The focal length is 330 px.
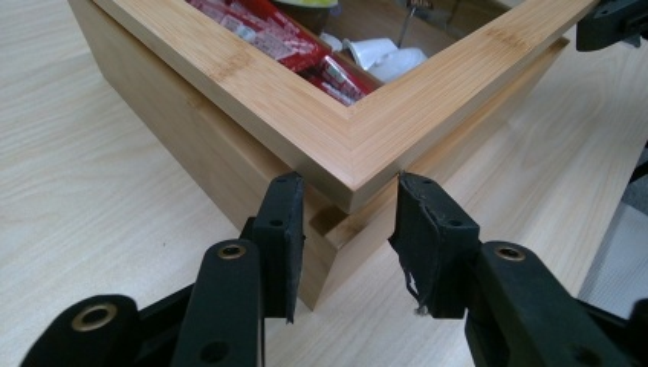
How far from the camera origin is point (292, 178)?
92 millimetres

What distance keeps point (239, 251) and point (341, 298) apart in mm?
117

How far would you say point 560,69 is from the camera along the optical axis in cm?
33.7

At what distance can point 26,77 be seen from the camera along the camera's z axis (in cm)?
23.5

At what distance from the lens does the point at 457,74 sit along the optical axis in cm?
12.1

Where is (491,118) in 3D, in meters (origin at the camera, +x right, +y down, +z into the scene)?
(0.091, -0.035, 0.180)

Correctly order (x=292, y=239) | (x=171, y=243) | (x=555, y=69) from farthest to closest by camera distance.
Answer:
(x=555, y=69) → (x=171, y=243) → (x=292, y=239)

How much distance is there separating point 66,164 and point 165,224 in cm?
7.6

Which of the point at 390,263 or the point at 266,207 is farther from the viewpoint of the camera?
the point at 390,263

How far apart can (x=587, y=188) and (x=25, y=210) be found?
363 mm

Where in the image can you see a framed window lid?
[359,129]

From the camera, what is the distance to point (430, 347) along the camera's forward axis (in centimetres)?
16.5

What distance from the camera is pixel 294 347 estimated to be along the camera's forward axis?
0.157 meters

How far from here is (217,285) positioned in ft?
0.198

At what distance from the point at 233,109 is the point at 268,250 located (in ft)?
0.174

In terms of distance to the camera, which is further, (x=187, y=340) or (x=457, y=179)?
(x=457, y=179)

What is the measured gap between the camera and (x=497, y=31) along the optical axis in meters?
0.155

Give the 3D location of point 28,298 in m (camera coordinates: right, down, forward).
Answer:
(-0.139, 0.054, 0.155)
